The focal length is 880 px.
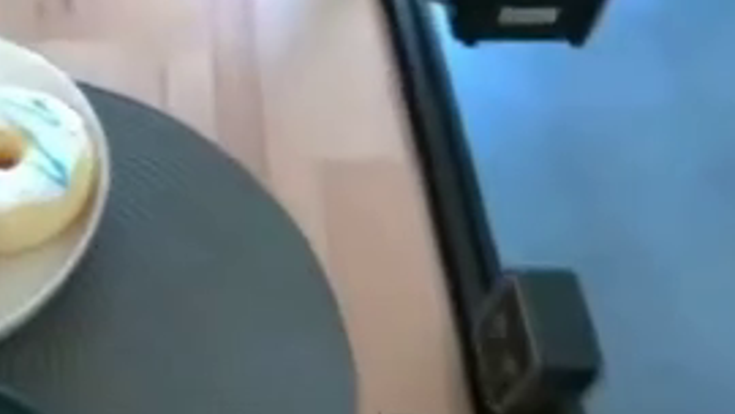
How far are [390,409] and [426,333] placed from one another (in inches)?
1.66

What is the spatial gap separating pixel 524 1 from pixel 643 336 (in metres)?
0.812

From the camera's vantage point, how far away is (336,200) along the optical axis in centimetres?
42.9

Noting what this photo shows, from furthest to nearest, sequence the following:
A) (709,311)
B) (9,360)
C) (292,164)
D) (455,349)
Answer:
1. (709,311)
2. (292,164)
3. (455,349)
4. (9,360)

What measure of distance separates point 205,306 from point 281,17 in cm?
20.2

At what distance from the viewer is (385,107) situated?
475 mm

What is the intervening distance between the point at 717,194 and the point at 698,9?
1.697ft

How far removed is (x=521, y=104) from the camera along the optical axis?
1.737m

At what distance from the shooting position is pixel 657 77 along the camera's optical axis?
184.4cm

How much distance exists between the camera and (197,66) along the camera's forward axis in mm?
473

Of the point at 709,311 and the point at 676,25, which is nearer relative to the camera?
the point at 709,311

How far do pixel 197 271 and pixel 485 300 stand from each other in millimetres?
124

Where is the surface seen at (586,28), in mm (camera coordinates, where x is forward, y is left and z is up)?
(812, -180, 148)

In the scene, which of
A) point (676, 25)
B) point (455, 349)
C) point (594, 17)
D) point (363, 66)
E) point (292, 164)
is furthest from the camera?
point (676, 25)

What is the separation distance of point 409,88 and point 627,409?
3.298 ft

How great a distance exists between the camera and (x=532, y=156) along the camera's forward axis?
1.657 metres

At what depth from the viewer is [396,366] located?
376 mm

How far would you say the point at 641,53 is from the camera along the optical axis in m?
1.886

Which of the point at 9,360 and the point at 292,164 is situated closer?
the point at 9,360

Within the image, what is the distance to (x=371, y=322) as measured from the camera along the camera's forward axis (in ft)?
1.273

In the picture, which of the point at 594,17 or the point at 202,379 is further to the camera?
the point at 594,17

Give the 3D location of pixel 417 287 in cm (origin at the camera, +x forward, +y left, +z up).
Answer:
(40.5, -2.1, -3.7)

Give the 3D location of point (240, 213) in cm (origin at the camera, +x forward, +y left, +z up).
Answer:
(41.0, 6.0, -0.3)
